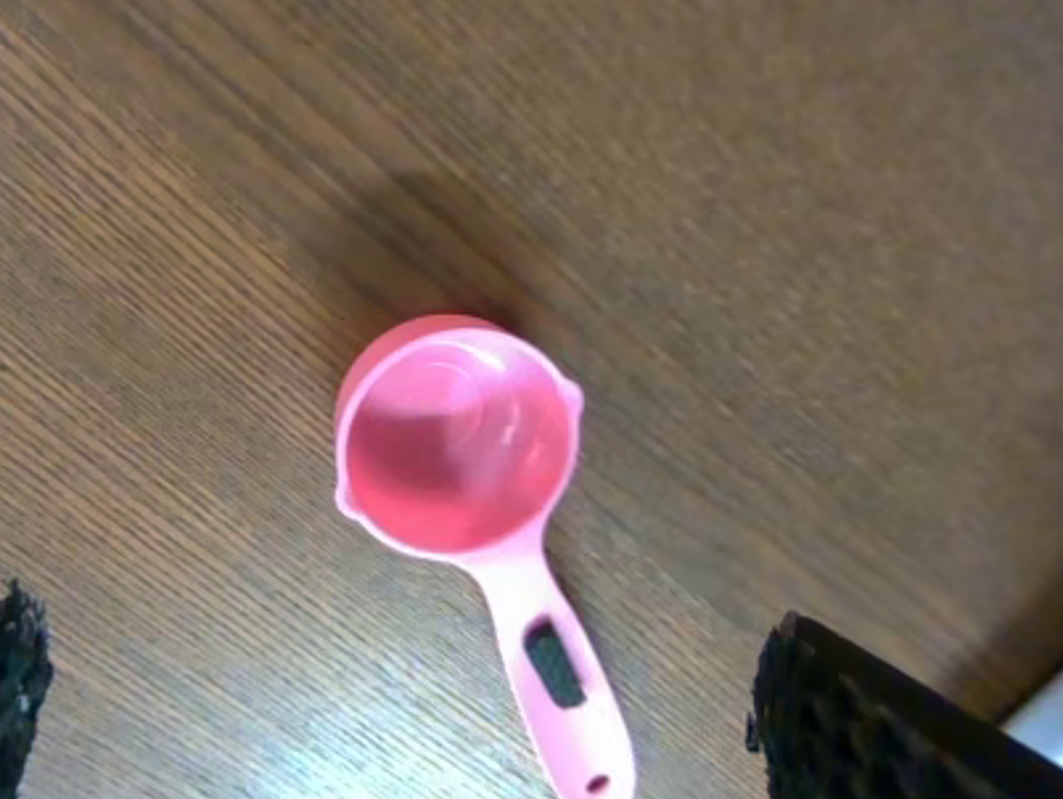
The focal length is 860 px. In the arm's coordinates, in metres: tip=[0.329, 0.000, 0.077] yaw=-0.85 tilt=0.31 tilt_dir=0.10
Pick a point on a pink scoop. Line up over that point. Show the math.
Pink scoop: pixel (458, 403)
Where the gripper would land: (347, 466)
Gap right in the image ≈ 0.025 m
Gap up in the image ≈ 0.004 m
Image right, in the arm's axes = (cos(yaw), sin(yaw)) = (cos(-0.85), sin(-0.85)) = (0.660, -0.751)
Image up, in the arm's axes = (-sin(yaw), cos(yaw)) = (0.751, 0.660)
Move = gap right × image right + gap up × image up = 0.025 × (0.660, -0.751) + 0.004 × (0.751, 0.660) = (0.020, -0.016) m
New position = tip + move = (0.329, 0.000) + (0.020, -0.016) = (0.349, -0.016) m
Distance to move = √(0.020² + (-0.016)²) = 0.026 m
Lined up already (within 0.02 m)? 0.026 ≥ 0.02, so no
